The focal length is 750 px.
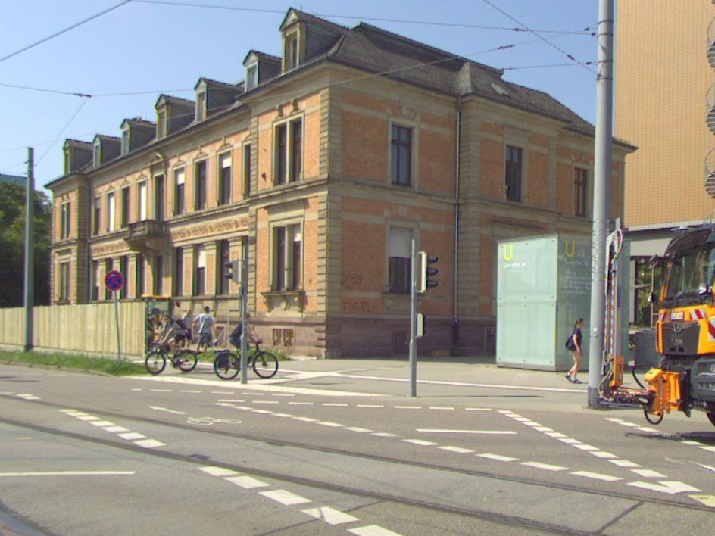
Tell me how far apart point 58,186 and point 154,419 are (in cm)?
4896

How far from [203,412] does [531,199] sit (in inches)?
1011

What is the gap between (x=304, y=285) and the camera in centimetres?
2970

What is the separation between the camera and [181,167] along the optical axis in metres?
41.6

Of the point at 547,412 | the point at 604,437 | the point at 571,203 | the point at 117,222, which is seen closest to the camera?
the point at 604,437

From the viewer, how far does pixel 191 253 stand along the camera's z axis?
39658 mm

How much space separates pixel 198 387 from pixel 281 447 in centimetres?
935

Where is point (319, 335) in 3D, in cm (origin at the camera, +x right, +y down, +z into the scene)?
(-146, 250, 2863)

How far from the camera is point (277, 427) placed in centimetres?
1031

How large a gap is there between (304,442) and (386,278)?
2123cm

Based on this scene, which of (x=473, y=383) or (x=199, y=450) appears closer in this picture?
(x=199, y=450)

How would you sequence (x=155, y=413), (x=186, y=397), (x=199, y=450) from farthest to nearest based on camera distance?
(x=186, y=397), (x=155, y=413), (x=199, y=450)

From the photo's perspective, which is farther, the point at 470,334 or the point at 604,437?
the point at 470,334

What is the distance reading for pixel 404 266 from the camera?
31.6 m

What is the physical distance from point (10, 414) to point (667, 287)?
34.0ft

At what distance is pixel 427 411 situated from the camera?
1353 centimetres

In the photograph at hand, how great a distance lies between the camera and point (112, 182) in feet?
161

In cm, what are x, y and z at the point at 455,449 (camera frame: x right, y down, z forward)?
(117, 208, 881)

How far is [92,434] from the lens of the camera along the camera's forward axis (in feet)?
31.2

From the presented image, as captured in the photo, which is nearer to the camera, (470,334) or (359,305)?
(359,305)

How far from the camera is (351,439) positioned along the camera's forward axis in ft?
30.8

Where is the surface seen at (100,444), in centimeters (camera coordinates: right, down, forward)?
(-299, 198, 871)

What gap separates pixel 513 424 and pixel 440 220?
21018mm
